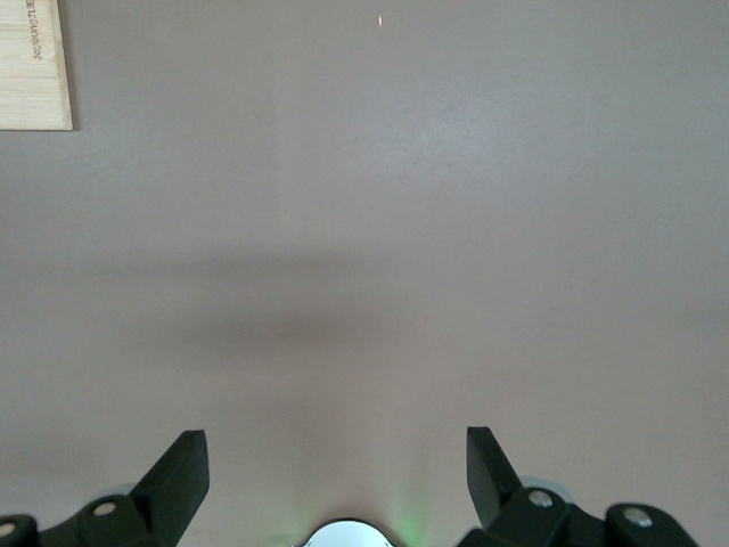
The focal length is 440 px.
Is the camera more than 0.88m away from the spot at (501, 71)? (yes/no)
no
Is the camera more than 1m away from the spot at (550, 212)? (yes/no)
no
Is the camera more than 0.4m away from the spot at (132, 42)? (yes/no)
yes
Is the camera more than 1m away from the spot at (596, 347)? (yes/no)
no
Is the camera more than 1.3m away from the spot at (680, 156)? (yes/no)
no
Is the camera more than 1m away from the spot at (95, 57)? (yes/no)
no
